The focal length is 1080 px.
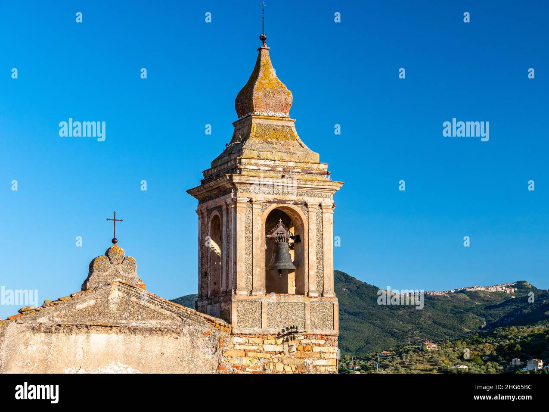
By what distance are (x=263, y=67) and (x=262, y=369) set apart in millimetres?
7314

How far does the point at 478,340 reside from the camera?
3882cm

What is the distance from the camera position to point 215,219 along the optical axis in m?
26.3

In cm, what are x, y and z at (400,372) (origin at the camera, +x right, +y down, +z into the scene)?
(366, 484, 3152)

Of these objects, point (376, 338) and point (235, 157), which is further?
point (376, 338)

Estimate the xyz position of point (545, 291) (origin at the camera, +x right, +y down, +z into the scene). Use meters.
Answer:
(13.13, 4.16, 52.45)

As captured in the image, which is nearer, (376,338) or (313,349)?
(313,349)

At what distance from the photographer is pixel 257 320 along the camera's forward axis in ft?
80.2

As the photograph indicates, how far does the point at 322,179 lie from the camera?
25.3 m

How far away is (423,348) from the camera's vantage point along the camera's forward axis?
38693 millimetres

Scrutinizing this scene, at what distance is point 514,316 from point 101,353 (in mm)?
29220

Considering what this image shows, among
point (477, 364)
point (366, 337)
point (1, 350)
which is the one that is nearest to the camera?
point (1, 350)

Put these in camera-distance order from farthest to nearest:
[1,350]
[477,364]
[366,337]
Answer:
[366,337] → [477,364] → [1,350]

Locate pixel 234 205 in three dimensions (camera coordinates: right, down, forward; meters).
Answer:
(-0.92, 0.00, 24.61)

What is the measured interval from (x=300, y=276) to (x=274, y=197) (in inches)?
79.8

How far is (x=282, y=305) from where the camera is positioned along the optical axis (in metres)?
24.8

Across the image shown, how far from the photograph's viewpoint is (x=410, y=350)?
3888 cm

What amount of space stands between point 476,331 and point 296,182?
24386 mm

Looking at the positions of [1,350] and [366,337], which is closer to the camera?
[1,350]

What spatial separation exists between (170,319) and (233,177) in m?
3.53

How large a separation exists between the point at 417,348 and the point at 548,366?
670 cm

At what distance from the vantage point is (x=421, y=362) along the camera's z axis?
34.9 m

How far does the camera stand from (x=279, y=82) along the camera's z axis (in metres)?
26.2
